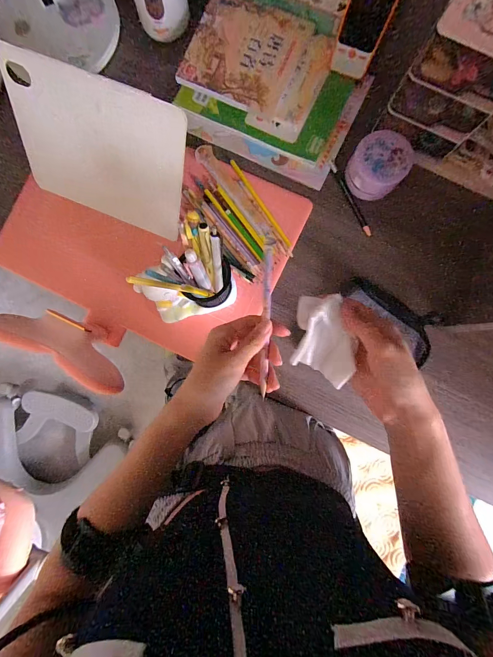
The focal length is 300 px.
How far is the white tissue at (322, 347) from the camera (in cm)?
29.9
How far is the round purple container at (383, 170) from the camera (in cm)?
47.5
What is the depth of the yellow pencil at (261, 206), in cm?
49.8
